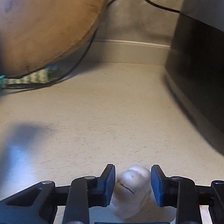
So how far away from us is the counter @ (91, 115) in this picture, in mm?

316

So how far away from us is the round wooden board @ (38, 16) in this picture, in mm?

321

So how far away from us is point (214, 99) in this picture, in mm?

251

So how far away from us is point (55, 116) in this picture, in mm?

307

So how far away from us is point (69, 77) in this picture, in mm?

418

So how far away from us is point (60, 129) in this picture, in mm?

283

